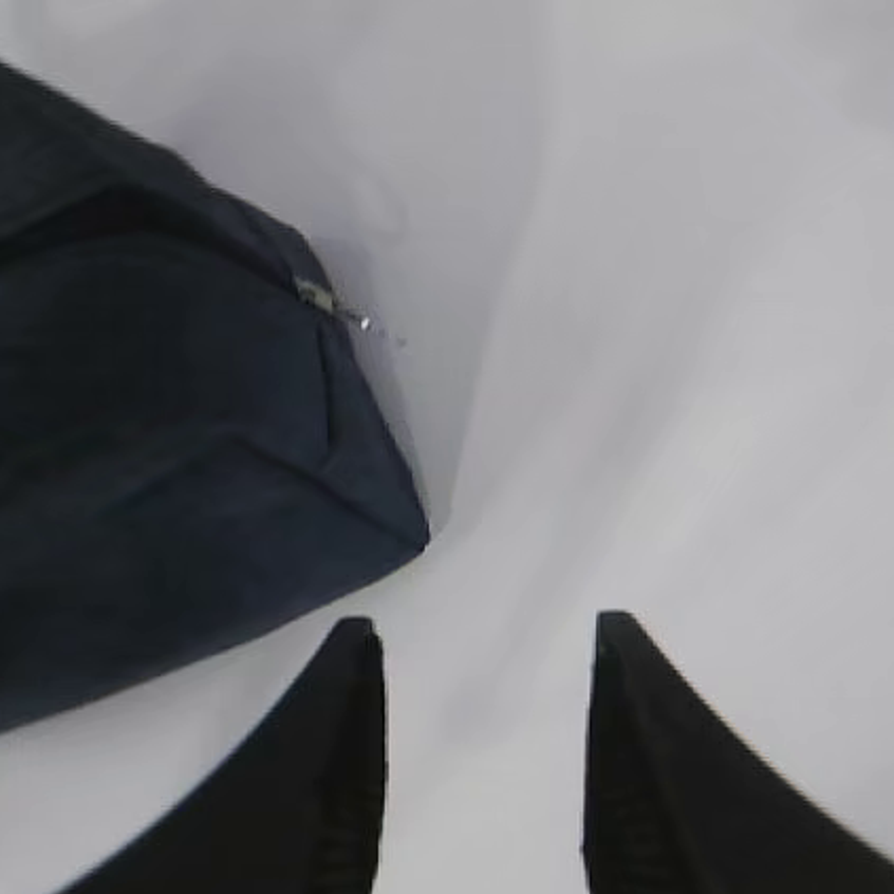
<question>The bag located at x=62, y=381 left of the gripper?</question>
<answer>Yes</answer>
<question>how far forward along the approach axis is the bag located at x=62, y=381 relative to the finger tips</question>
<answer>Roughly 0.122 metres ahead of the tips.</answer>
